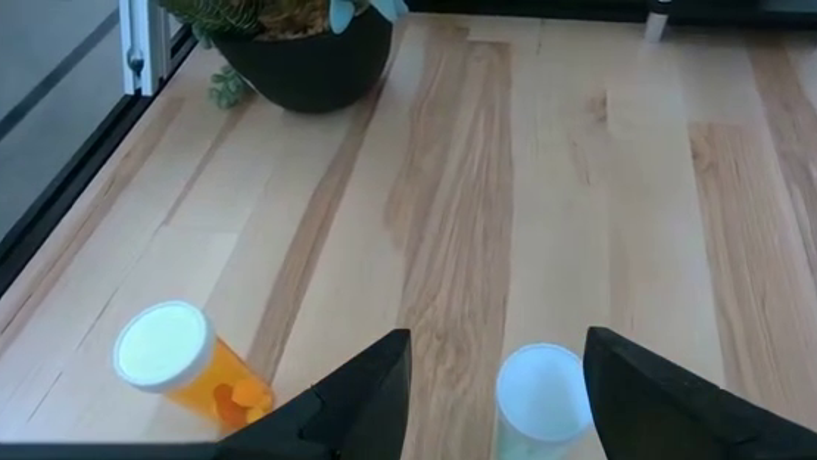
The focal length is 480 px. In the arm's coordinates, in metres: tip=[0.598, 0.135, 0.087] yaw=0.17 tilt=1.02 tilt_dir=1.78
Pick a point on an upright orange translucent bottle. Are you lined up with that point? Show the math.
Upright orange translucent bottle: at (184, 366)
Going straight down, the gripper lands at: (501, 383)
Error right in the picture: about -0.087 m
Error up in the picture: about 0.006 m
Picture right, in the arm's axes = (cos(yaw), sin(yaw)) = (cos(0.17), sin(0.17)) = (0.986, 0.169)
Picture up, in the arm's axes = (-sin(yaw), cos(yaw)) = (-0.169, 0.986)
Move = error right * picture right + error up * picture up = -0.087 * (0.986, 0.169) + 0.006 * (-0.169, 0.986) = (-0.087, -0.009) m
New position = tip + move = (0.598, 0.135) + (-0.087, -0.009) = (0.511, 0.126) m
Distance to move = sqrt((-0.087)^2 + (-0.009)^2) = 0.087 m
Lined up (within 0.02 m)? 0.087 >= 0.02, so no
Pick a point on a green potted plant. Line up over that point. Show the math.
Green potted plant: at (296, 53)
Going straight down, the gripper lands at: (501, 383)
Error right in the picture: about -0.090 m
Error up in the picture: about 0.171 m
Picture right, in the arm's axes = (cos(yaw), sin(yaw)) = (cos(0.17), sin(0.17)) = (0.986, 0.169)
Picture up, in the arm's axes = (-sin(yaw), cos(yaw)) = (-0.169, 0.986)
Move = error right * picture right + error up * picture up = -0.090 * (0.986, 0.169) + 0.171 * (-0.169, 0.986) = (-0.118, 0.153) m
New position = tip + move = (0.598, 0.135) + (-0.118, 0.153) = (0.480, 0.288) m
Distance to move = sqrt((-0.118)^2 + 0.153^2) = 0.193 m
Lined up before moving (within 0.02 m)? 0.193 >= 0.02, so no
